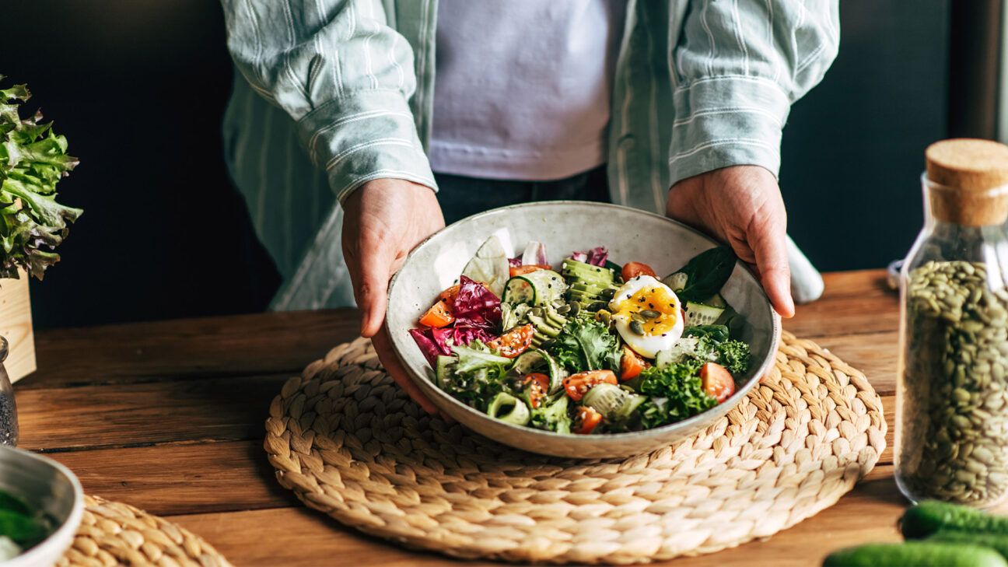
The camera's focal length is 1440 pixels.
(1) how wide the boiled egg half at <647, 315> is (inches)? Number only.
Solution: 1.7
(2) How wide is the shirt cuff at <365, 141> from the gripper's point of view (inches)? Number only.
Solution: 3.6
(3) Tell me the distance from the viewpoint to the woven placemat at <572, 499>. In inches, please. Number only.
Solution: 33.1
